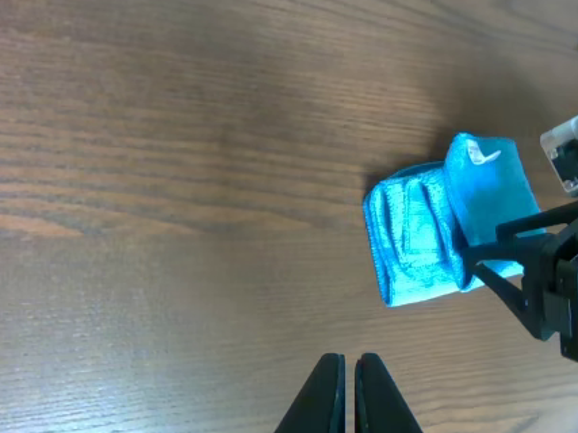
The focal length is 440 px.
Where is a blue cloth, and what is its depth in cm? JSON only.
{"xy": [439, 206], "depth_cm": 36.1}
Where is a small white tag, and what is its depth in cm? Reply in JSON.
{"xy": [477, 157], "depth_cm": 36.6}
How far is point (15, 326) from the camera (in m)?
0.269
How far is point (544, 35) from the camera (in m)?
0.500
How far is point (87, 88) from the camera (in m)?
0.309
